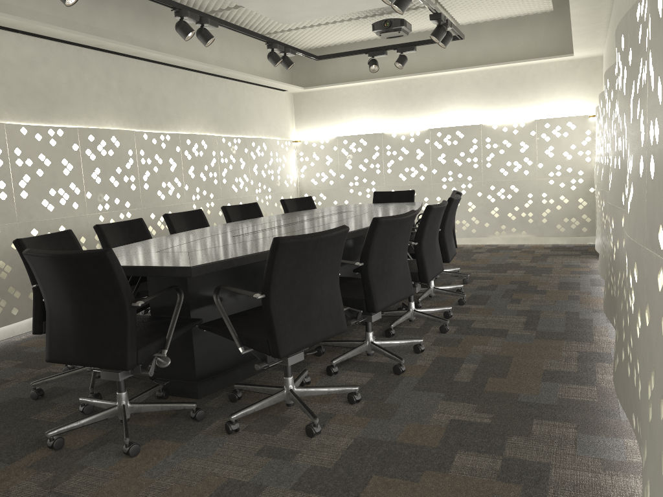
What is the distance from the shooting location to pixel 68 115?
4276mm

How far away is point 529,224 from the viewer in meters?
6.51

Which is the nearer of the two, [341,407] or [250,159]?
[341,407]

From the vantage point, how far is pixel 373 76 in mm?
7118

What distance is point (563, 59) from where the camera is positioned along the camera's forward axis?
6.16 metres

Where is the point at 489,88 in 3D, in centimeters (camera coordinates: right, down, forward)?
(181, -183, 660)

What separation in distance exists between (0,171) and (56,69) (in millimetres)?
945

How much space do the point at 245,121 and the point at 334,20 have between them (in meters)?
1.50

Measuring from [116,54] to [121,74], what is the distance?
6.3 inches

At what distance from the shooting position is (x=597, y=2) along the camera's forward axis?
398cm

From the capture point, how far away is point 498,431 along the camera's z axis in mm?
2089

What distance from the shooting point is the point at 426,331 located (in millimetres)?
3401

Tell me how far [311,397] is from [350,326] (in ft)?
3.72

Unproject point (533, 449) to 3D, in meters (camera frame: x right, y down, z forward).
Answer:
(0.68, 0.68, 1.94)

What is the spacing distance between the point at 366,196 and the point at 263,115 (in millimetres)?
1644

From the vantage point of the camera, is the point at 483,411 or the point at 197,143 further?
the point at 197,143

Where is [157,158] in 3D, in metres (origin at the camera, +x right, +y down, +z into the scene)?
(-1.56, -0.81, 5.17)

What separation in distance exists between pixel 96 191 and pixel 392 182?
3.69 meters

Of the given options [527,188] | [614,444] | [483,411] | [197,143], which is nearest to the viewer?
[614,444]

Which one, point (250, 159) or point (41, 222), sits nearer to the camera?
point (41, 222)

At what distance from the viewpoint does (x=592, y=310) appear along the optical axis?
365 cm

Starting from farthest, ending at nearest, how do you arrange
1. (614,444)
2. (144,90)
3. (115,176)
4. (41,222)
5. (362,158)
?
(362,158) → (144,90) → (115,176) → (41,222) → (614,444)

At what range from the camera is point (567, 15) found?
618 cm
